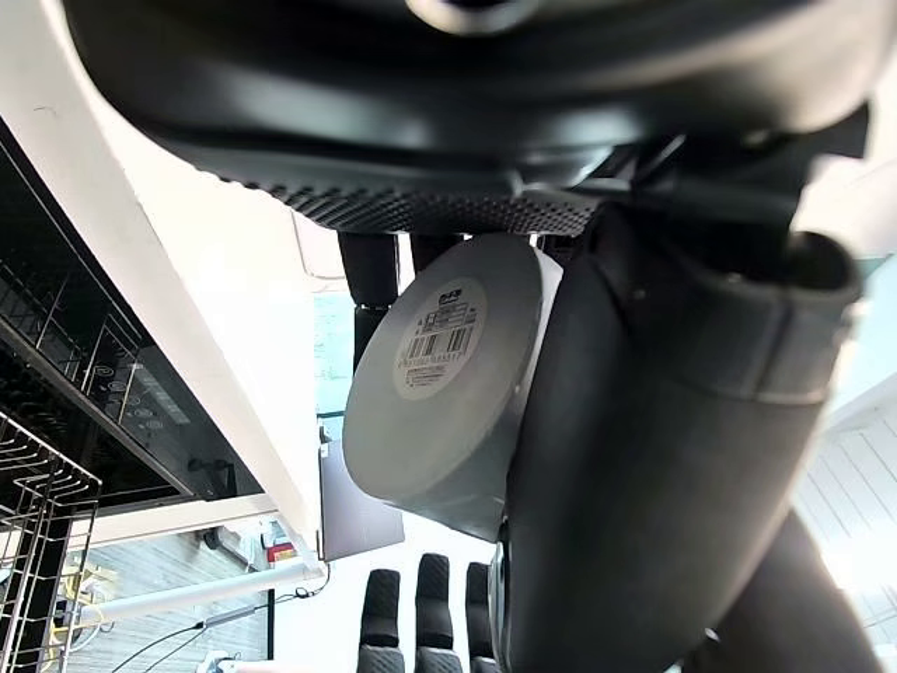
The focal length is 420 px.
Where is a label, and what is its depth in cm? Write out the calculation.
Pixel: (440, 340)
Endpoints: (407, 398), (474, 281)
Size in pixels = sqrt((474 - 407)**2 + (398 - 281)**2) = 135 px
True size ~ 3.2 cm
Distance from the camera = focal length * true size / size in pixels = 420 * 3.2 / 135 = 10.0 cm
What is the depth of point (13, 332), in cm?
31.8
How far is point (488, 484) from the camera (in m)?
0.08
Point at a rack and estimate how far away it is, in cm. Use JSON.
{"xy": [48, 491], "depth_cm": 48.4}
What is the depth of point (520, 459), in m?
0.07
